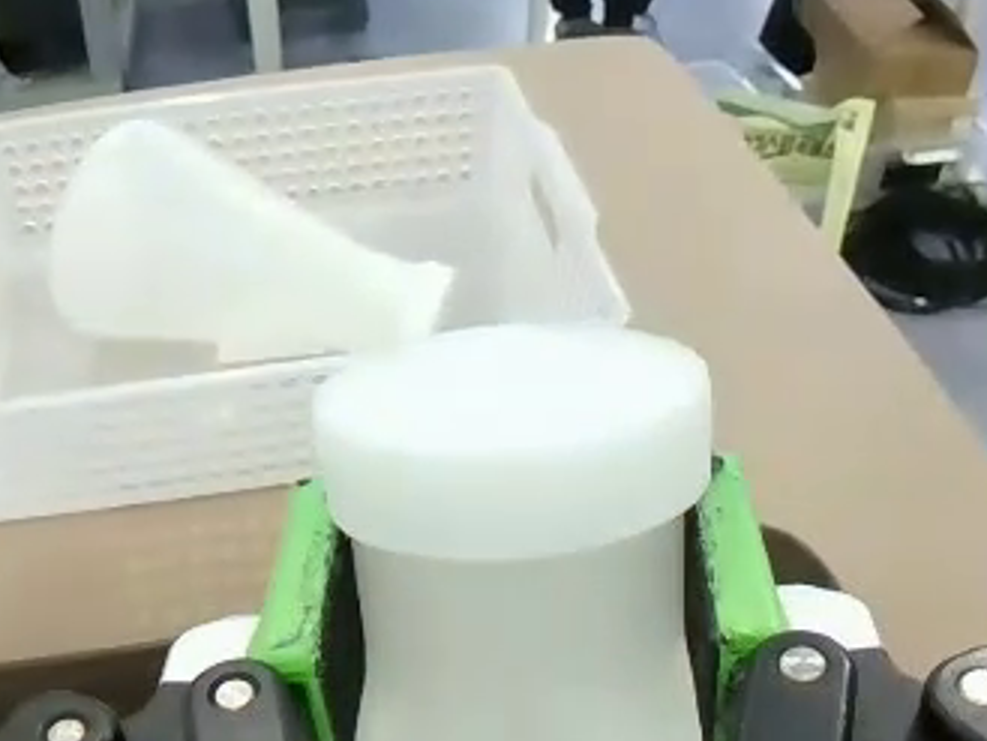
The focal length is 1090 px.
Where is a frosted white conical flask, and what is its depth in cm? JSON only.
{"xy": [514, 472], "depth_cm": 11.4}
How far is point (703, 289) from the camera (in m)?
0.54
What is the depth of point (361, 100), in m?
0.55
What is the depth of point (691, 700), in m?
0.13
